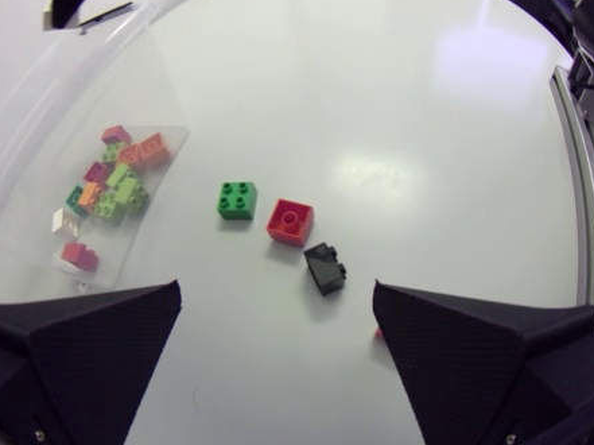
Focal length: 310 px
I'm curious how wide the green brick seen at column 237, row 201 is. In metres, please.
0.036
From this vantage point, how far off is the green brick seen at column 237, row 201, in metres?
0.283
